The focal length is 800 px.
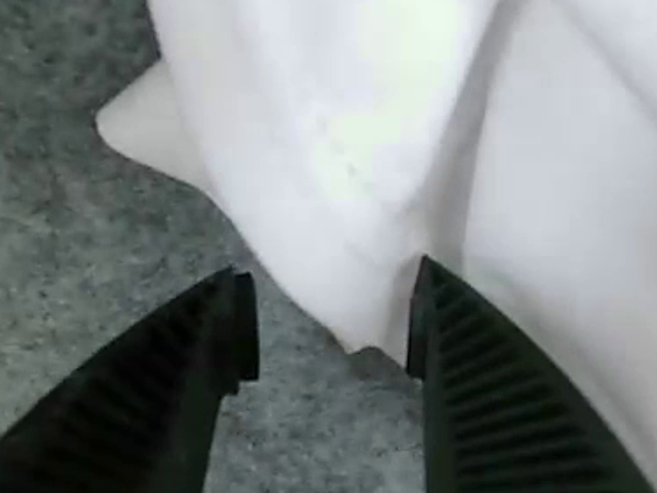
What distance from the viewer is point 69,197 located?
137 millimetres

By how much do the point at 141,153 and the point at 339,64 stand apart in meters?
0.038

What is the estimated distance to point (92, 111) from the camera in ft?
0.411

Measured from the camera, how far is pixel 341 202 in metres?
0.124

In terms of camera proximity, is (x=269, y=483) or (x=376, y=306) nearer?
(x=376, y=306)

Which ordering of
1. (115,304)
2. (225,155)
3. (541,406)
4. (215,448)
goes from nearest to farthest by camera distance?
(541,406) < (225,155) < (115,304) < (215,448)

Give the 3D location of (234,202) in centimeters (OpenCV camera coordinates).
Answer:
(-1.5, -0.7, 12.4)

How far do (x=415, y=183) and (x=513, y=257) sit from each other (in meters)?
0.023

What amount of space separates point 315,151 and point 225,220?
2.6 cm

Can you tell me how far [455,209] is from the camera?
0.128m

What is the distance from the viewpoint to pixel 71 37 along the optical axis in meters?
0.118

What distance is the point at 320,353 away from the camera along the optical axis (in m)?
0.155

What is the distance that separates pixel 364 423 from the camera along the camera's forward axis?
6.56 inches

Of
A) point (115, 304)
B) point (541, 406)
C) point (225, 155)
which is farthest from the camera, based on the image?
point (115, 304)

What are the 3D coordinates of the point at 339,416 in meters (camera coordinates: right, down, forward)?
(0.002, 0.035, 0.166)

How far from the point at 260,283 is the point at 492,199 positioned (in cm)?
4.5

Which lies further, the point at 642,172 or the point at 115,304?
the point at 115,304

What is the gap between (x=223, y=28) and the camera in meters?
0.112

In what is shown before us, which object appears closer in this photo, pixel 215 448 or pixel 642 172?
pixel 642 172

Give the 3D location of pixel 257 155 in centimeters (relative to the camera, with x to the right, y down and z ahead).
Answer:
(-1.1, -1.4, 12.0)

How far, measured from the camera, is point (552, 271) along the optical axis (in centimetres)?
13.4

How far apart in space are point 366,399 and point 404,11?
0.082 metres
